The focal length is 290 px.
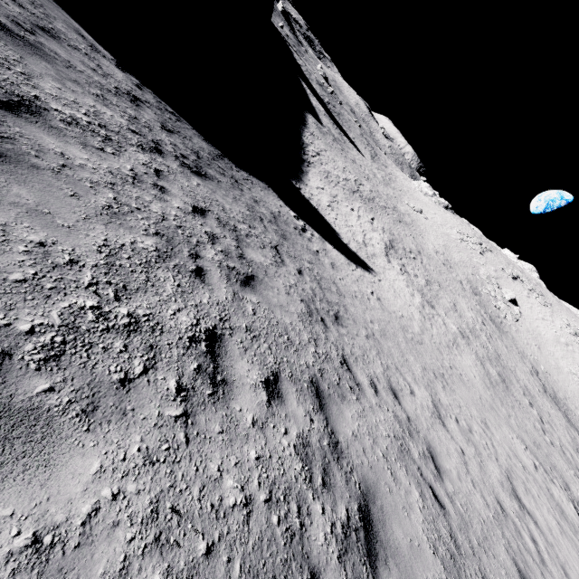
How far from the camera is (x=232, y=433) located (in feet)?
9.33

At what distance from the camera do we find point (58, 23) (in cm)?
700

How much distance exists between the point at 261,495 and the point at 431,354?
1513 centimetres

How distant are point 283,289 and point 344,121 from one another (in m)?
69.4

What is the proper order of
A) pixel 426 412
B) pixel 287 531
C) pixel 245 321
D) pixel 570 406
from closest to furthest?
pixel 287 531 → pixel 245 321 → pixel 426 412 → pixel 570 406

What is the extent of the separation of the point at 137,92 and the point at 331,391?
992 cm

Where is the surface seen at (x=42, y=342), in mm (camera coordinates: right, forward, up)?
(-1790, 2102, -384)

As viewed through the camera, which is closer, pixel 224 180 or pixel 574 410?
pixel 224 180

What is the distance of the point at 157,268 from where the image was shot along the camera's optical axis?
375 centimetres

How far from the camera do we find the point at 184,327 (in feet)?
11.0

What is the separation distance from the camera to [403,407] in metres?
7.62

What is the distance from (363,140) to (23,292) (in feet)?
254

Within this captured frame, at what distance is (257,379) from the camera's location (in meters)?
3.76

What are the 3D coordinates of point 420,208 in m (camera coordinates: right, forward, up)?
(25.88, 57.31, 16.03)

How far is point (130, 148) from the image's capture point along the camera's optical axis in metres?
5.65

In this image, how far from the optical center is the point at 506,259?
5878cm

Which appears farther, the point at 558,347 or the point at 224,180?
the point at 558,347

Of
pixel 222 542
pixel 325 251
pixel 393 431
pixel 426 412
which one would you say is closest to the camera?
pixel 222 542

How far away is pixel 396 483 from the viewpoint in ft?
15.2

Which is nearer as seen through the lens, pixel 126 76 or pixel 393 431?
pixel 393 431

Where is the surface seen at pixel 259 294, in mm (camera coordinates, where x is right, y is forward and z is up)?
(-597, 5699, -98)

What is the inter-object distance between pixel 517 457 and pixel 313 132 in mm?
36753

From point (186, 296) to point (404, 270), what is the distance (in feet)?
82.3
